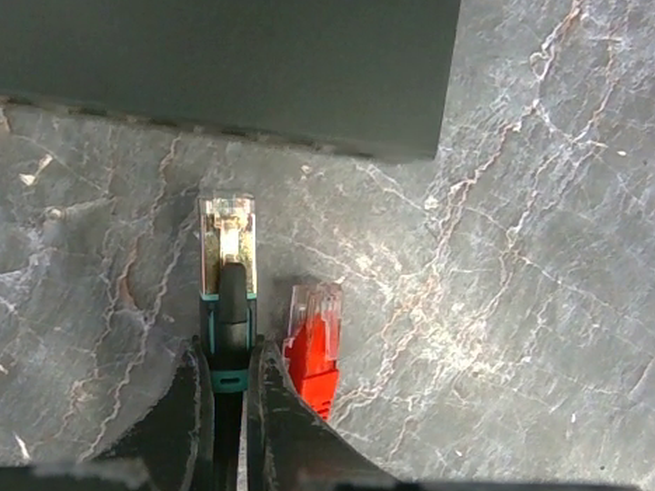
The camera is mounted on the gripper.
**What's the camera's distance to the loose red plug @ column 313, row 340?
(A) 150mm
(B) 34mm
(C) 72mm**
A

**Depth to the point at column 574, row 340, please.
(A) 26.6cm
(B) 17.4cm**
B

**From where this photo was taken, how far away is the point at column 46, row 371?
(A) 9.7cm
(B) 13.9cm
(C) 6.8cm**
B

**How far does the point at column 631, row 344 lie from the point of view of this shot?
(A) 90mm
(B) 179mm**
B

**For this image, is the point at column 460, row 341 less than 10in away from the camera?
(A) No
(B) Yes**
B

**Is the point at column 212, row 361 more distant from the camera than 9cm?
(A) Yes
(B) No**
A

